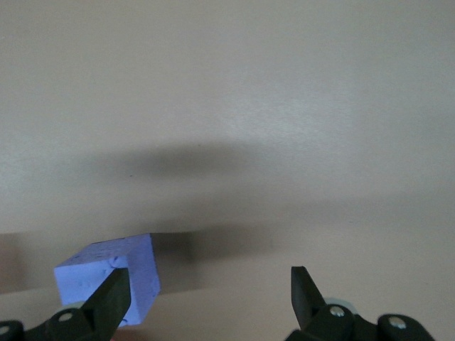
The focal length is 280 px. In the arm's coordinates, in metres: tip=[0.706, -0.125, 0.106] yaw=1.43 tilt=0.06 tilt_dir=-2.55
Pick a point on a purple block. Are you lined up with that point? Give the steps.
Purple block: at (143, 273)
Going straight down, the gripper lands at: (221, 222)
Error right in the picture ~ -0.069 m
Error up in the picture ~ -0.039 m
Picture right, in the arm's axes = (cos(yaw), sin(yaw)) = (cos(1.43), sin(1.43)) = (0.140, 0.990)
Picture up, in the arm's axes = (-sin(yaw), cos(yaw)) = (-0.990, 0.140)
Move = error right * picture right + error up * picture up = -0.069 * (0.140, 0.990) + (-0.039) * (-0.990, 0.140) = (0.029, -0.074) m
New position = tip + move = (0.706, -0.125) + (0.029, -0.074) = (0.735, -0.199) m
Length of the move = sqrt(0.029**2 + (-0.074)**2) = 0.079 m
Lined up (within 0.02 m)? 0.079 >= 0.02, so no
